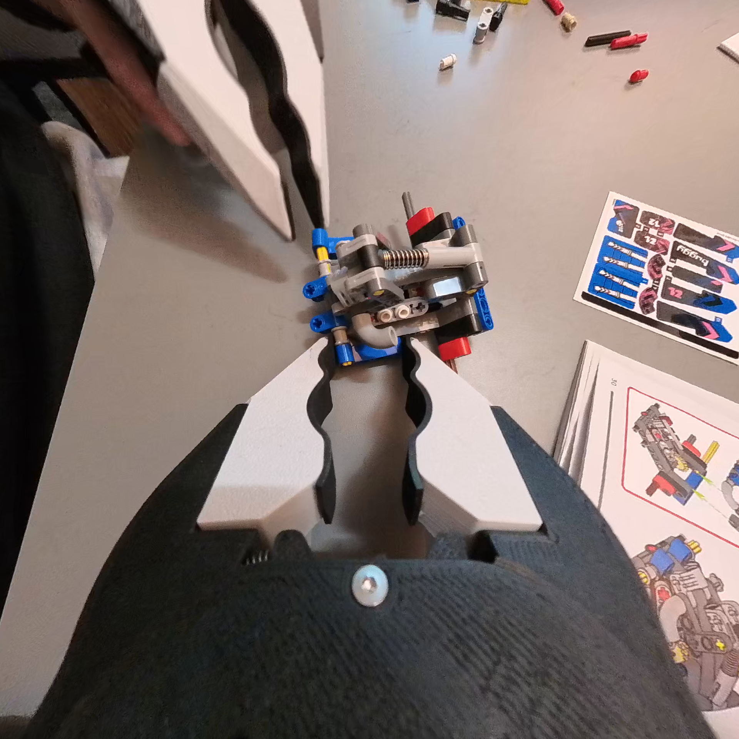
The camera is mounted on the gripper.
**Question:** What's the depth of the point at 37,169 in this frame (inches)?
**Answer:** 8.0 inches

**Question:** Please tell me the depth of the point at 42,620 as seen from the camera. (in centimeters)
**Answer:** 12.2 centimeters

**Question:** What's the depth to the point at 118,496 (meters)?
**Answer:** 0.134 meters

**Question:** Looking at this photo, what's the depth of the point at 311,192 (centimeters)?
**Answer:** 14.1 centimeters

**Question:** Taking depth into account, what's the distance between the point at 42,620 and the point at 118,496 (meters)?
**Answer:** 0.049 meters

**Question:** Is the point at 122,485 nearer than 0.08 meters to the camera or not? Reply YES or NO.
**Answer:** NO

